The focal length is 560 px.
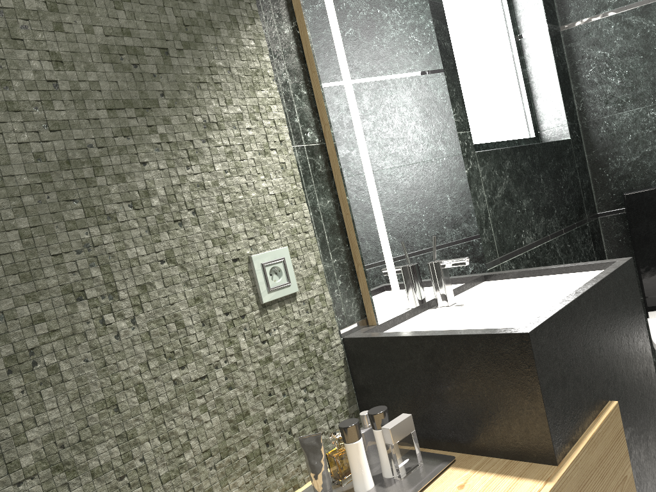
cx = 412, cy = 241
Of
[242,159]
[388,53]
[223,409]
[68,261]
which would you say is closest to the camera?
[68,261]

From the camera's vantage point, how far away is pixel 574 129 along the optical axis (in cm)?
326

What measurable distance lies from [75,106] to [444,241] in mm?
1231

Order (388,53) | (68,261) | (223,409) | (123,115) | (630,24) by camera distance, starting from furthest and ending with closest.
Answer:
(630,24) > (388,53) > (223,409) > (123,115) > (68,261)

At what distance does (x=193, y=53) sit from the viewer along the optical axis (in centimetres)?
140

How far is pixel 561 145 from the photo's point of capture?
3.09 m

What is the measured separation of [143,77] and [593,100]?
2.65 metres

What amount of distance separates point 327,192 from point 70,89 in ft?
2.36

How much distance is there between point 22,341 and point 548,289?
1585 mm

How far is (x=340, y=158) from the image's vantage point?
1691mm

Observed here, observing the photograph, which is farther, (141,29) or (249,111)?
(249,111)

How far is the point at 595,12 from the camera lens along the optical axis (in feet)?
10.5

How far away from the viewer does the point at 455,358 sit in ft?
4.65

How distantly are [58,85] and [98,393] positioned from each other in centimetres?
64

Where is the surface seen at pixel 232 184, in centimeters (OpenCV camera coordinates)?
(-46, -15, 144)

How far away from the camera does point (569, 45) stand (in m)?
3.29

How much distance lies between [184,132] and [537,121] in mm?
2382

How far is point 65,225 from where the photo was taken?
113 centimetres

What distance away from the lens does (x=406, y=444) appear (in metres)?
12.1

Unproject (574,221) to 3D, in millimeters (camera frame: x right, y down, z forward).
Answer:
(902, -110, 3096)

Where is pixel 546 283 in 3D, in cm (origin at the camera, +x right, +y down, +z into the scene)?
(49, 15, 205)

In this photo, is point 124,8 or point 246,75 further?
point 246,75
